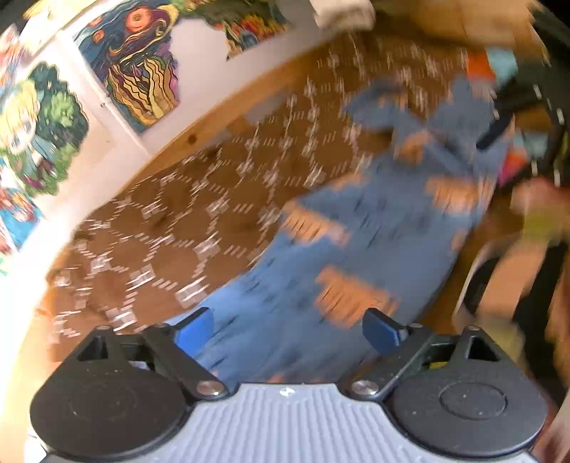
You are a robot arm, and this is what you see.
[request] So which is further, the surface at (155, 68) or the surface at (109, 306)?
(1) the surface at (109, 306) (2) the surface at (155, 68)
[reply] 2
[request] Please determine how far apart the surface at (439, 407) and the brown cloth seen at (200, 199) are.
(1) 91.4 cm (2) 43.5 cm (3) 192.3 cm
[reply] 2
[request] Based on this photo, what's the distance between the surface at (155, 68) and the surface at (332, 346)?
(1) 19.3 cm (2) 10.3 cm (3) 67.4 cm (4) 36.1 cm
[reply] 3
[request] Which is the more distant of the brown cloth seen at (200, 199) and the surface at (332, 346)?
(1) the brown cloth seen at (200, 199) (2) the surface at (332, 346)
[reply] 1
